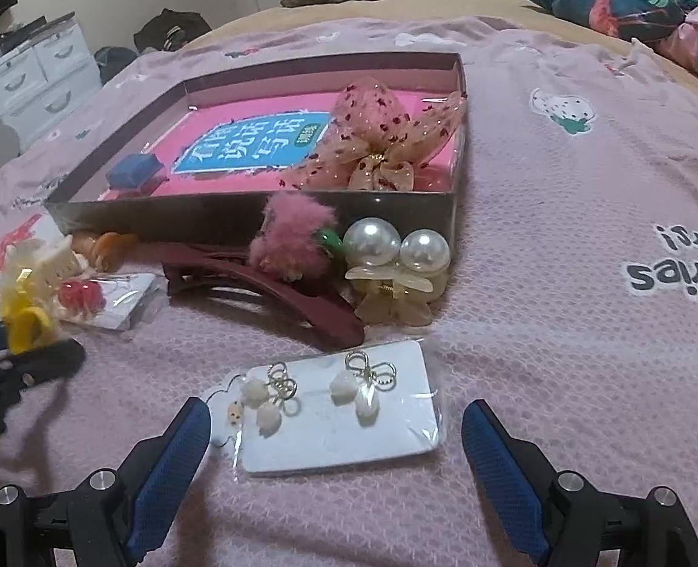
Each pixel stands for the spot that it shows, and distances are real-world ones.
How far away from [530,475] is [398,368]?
0.192 feet

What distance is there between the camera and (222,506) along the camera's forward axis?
0.10m

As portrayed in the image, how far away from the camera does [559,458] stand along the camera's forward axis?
3.81 inches

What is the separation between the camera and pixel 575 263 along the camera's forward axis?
151 millimetres

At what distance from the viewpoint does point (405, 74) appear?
304 mm

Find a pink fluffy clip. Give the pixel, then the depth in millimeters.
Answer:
[291,242], 142 millimeters

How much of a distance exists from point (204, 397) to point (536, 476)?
120 mm

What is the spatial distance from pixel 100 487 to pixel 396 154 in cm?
19.0

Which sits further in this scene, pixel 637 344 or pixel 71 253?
pixel 71 253

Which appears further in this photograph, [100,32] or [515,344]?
[100,32]

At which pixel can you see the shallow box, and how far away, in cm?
(249, 207), 17.0 cm

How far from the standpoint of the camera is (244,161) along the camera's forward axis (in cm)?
26.1

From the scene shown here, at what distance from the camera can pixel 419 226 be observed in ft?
0.51

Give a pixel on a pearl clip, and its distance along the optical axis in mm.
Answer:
(397, 266), 144 mm

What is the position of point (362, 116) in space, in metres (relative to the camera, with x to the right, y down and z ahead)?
(0.009, -0.100, 0.208)

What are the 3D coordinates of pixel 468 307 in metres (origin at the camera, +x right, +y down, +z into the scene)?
(0.049, 0.009, 0.148)

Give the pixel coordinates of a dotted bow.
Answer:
(382, 133)

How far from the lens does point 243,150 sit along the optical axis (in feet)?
0.89

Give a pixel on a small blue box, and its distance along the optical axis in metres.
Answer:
(135,170), 0.242 metres

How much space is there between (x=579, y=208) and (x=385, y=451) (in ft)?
0.54

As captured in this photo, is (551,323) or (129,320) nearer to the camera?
(551,323)

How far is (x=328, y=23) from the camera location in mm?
529
